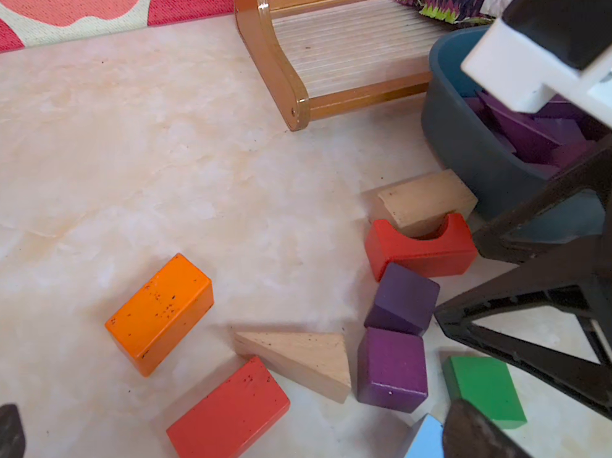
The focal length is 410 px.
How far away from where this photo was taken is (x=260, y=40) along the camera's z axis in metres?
0.38

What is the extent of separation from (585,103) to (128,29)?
487mm

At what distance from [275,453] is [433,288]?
0.12 metres

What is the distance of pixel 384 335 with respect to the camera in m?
0.24

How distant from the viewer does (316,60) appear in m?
0.42

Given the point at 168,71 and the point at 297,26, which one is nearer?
the point at 168,71

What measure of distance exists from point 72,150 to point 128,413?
8.46 inches

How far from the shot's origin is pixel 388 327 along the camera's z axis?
0.26 meters

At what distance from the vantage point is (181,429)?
8.39 inches

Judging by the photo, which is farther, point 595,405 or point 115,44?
point 115,44

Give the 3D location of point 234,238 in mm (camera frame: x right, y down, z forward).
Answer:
(-54, 6, 297)

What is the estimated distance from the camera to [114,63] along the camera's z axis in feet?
1.30

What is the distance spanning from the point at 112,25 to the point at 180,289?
0.38 metres

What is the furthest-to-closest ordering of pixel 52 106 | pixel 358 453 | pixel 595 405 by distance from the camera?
pixel 52 106 → pixel 358 453 → pixel 595 405

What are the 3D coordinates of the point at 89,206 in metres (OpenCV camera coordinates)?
(-0.169, -0.016, 0.297)

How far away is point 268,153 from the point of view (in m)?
0.35

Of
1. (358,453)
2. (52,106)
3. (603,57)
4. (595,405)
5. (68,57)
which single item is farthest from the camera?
(68,57)

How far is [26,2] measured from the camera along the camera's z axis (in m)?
0.40

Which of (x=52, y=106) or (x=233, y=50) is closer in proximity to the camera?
(x=52, y=106)

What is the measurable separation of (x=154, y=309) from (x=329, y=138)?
8.08 inches

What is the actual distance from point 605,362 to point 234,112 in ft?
0.97

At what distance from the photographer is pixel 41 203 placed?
11.56 inches

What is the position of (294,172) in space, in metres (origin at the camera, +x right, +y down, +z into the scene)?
(-0.012, -0.043, 0.337)
